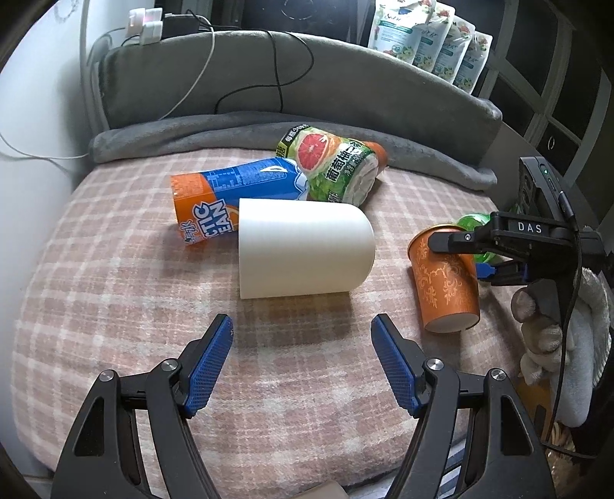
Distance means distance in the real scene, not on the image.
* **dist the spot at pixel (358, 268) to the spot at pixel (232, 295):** 9.8 cm.
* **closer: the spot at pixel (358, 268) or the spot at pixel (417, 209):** The spot at pixel (358, 268).
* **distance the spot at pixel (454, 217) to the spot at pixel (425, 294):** 21.8 cm.
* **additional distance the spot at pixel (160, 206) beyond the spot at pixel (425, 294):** 5.1 cm.
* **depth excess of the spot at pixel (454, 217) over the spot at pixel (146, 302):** 15.9 cm.
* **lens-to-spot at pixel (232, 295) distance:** 17.7 cm.
